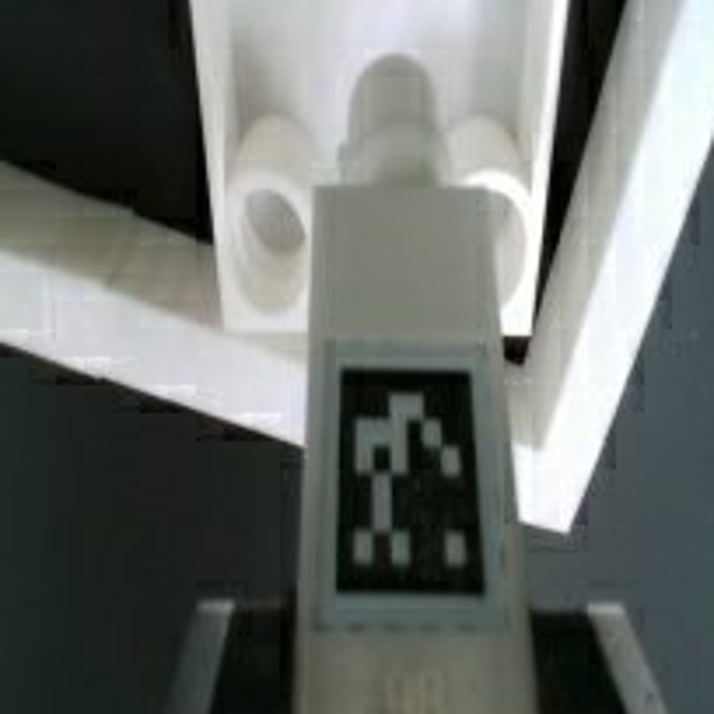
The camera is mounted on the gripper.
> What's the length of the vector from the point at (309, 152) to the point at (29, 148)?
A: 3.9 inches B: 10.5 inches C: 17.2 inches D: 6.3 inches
A: 3.9 inches
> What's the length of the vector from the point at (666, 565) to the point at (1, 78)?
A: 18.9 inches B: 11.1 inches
B: 11.1 inches
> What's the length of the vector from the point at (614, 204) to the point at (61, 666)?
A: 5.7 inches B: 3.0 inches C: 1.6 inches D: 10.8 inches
D: 10.8 inches
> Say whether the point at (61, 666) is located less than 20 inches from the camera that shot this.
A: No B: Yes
B: Yes
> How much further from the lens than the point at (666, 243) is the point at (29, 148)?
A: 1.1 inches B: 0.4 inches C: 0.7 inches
A: 1.1 inches
